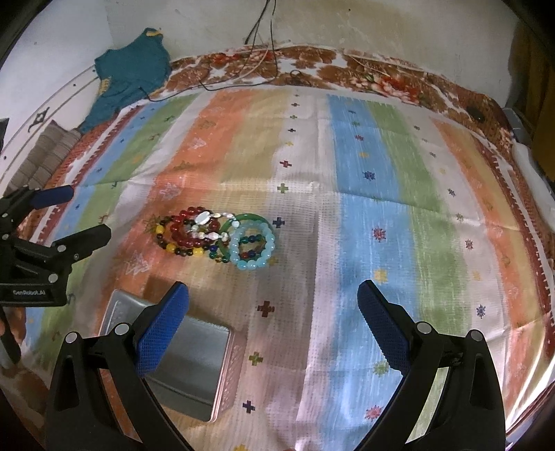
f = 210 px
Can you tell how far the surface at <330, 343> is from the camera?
196mm
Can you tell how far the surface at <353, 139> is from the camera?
384mm
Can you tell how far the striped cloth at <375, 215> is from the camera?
281mm
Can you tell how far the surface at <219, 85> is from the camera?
558mm
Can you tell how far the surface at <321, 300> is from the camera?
224mm
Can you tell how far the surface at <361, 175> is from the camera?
328mm
